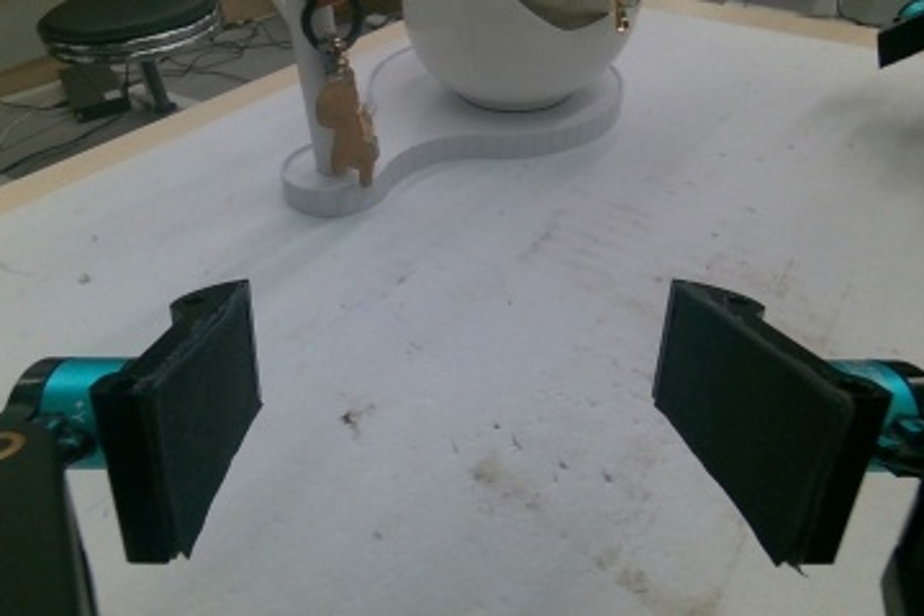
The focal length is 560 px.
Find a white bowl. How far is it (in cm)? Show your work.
Position in the image: (514, 62)
Edges: (419, 55), (617, 55)
Size in pixels = 617 − 419 = 198 px
Physical size ≈ 11.0 cm
Depth = focal length × physical size / size in pixels = 560 × 11.0 / 198 = 31.1 cm
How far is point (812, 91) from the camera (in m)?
0.38
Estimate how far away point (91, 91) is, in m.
1.86
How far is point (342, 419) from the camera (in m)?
0.20
